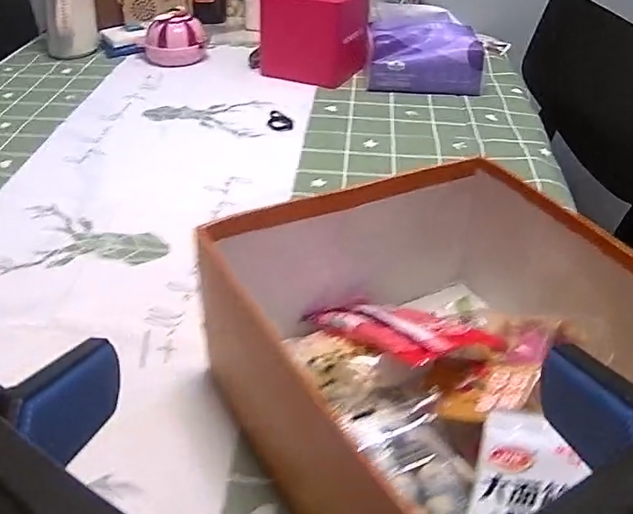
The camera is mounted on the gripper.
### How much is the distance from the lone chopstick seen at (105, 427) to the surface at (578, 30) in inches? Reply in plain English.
I don't see any lone chopstick in this image.

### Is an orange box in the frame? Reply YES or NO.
YES

